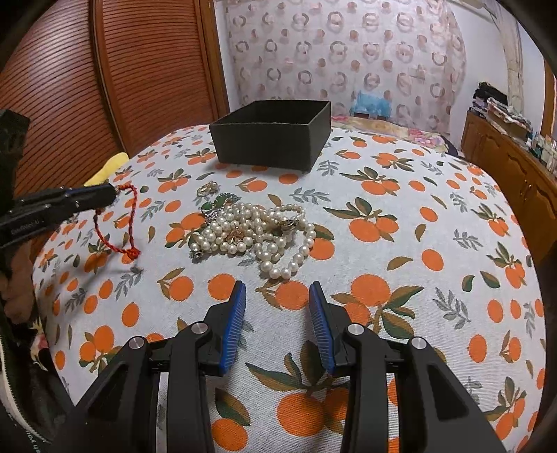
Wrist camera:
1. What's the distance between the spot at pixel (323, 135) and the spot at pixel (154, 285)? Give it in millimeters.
about 255 mm
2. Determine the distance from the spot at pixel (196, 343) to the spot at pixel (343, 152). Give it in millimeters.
about 272 mm
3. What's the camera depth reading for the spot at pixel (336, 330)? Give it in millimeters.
about 79 mm
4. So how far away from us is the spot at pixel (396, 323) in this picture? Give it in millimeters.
about 111 mm
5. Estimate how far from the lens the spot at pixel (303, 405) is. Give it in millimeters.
about 86 mm
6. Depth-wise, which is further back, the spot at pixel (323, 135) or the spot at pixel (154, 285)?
the spot at pixel (323, 135)
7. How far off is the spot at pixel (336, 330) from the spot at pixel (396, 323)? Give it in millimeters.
about 61 mm
